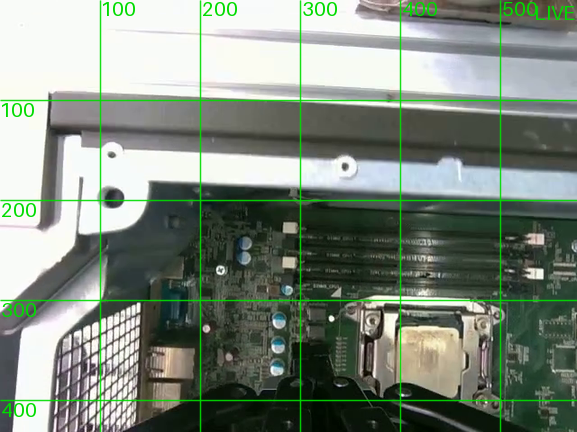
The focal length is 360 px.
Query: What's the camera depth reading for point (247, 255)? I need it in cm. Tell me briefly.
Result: Around 21.5 cm.
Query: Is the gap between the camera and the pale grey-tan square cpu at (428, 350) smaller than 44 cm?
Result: yes
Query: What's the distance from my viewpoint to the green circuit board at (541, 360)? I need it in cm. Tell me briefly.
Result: The camera is 22.5 cm from the green circuit board at (541, 360).
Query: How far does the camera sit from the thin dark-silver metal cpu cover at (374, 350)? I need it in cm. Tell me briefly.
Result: 21.7 cm from the camera.
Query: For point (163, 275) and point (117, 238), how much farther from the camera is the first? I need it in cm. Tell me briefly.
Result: Point (163, 275) is farther by 10.3 cm.
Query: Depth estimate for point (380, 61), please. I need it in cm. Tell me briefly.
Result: That's 25.7 cm.
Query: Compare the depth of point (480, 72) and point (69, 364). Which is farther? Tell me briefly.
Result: It would be point (480, 72).
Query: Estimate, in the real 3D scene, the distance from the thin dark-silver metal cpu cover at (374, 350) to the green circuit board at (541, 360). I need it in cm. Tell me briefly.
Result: It comes to 11.0 cm.
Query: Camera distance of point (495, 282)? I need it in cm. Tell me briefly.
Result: Roughly 22.3 cm from the viewpoint.
